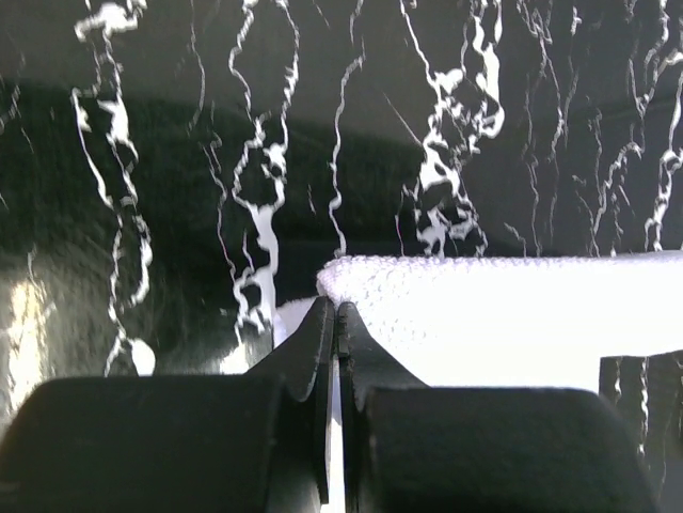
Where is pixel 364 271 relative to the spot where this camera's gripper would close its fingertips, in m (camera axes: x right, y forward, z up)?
(0.010, 0.007, 0.015)

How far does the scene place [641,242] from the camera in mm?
320

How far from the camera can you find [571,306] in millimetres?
196

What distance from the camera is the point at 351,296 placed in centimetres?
15.1

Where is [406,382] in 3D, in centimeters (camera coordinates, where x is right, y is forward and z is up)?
(1.2, 7.8, -2.3)

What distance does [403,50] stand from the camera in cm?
21.6

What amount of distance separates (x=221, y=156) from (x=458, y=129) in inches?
5.24

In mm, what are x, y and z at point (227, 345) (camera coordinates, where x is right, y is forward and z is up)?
(-53, 190, -39)

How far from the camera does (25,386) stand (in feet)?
0.519

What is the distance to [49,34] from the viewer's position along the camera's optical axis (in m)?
0.152

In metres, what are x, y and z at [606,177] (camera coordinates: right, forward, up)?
(0.189, 0.295, 0.059)

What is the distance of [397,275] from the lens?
16.4cm

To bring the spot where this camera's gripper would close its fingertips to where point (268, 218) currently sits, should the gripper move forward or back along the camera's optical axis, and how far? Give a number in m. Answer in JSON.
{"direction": "forward", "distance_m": 0.044}

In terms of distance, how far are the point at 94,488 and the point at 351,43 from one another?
0.214m

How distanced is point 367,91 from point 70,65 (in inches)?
5.02

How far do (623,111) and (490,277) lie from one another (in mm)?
210

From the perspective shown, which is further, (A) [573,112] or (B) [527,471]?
(A) [573,112]

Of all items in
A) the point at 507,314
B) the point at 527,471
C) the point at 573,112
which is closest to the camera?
the point at 527,471

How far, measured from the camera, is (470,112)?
238mm

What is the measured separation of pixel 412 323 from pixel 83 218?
0.447 ft

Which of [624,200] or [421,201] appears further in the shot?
[624,200]

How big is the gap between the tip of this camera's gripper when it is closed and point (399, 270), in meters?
0.033

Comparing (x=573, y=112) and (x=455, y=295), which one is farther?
(x=573, y=112)

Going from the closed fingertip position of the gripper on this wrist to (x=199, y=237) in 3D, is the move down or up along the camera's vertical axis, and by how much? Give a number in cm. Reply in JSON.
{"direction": "up", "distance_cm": 2.9}

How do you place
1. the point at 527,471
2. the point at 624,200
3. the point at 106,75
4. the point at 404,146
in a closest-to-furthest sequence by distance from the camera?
1. the point at 527,471
2. the point at 106,75
3. the point at 404,146
4. the point at 624,200

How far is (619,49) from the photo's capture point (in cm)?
28.8

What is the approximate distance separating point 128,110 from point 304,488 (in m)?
0.161
